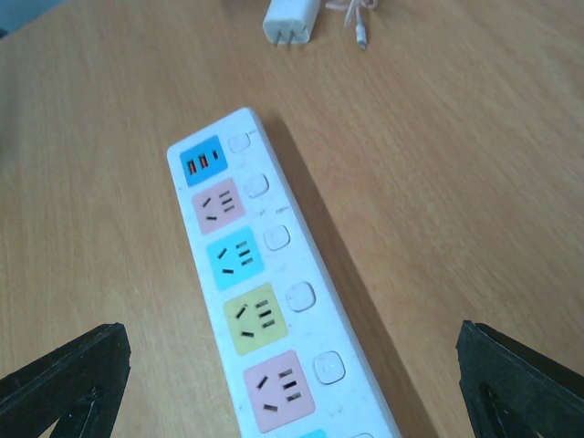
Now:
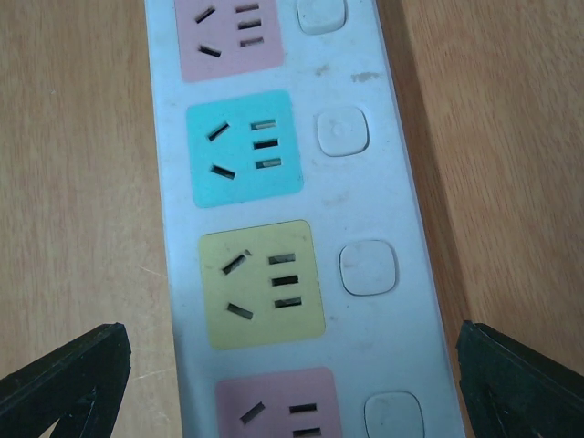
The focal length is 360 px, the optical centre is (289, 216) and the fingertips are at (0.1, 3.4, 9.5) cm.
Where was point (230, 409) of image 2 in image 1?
[251, 382]
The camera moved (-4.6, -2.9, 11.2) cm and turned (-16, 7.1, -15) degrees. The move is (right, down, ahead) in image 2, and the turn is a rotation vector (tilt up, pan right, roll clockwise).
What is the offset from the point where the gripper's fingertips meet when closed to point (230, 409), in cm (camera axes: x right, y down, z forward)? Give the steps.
In image 1: (251, 382)
Lens distortion: small
Corrected for the turn = (251, 382) rotated by (16, -7.1, 15) degrees = (183, 255)
Parallax in y = 255 - 409 = -154 px
Pixels from centre = 255 - 216 = 39 px
Depth = (focal length * move down - pixels from centre * move ahead) / parallax = (360 * (-2.9) - 39 * 11.2) / (-154) = (-1044 - 436.8) / (-154) = -1480.8 / (-154) = 9.6 cm
Right of the camera = (x - centre x) * depth / focal length = (230 - 289) * 9.6 / 360 = -1.6 cm
Down from the camera = (y - centre y) * depth / focal length = (409 - 216) * 9.6 / 360 = 5.1 cm
From the fingertips = (right, down, depth) - fingertips = (-1.6, 5.1, 9.6) - (0.1, 3.4, 9.5) = (-1.7, 1.7, 0.1) cm
If I closed now, would that point be between the fingertips? maybe
